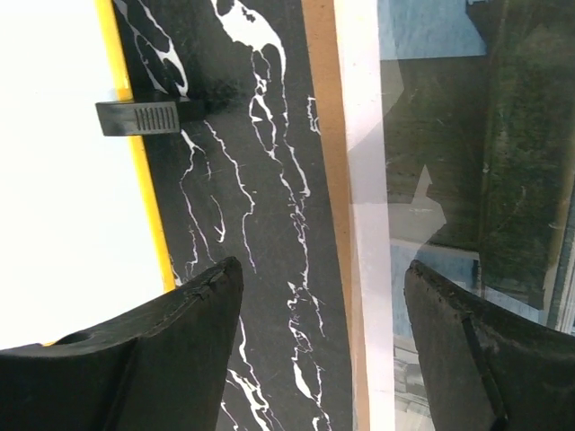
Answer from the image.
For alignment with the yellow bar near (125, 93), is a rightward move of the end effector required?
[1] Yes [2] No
2
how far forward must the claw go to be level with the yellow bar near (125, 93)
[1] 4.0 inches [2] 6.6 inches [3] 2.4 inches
3
